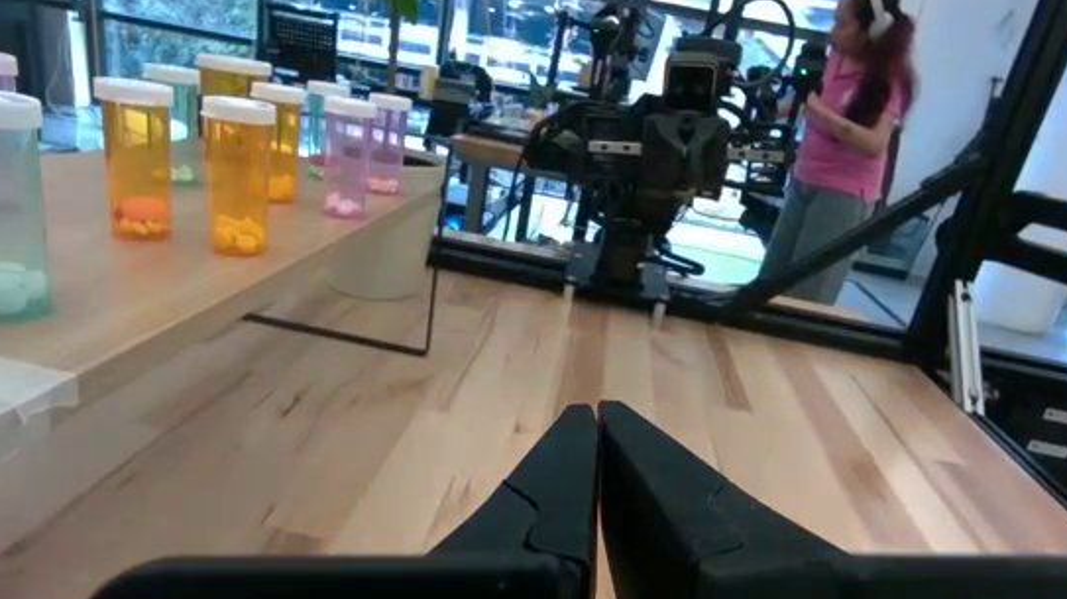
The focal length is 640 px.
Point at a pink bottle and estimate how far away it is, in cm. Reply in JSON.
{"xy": [346, 114], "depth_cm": 32.9}
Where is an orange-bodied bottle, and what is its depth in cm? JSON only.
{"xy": [132, 99], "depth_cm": 24.4}
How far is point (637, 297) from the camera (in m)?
0.745
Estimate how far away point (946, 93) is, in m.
3.618
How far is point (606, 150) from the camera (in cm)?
59.3
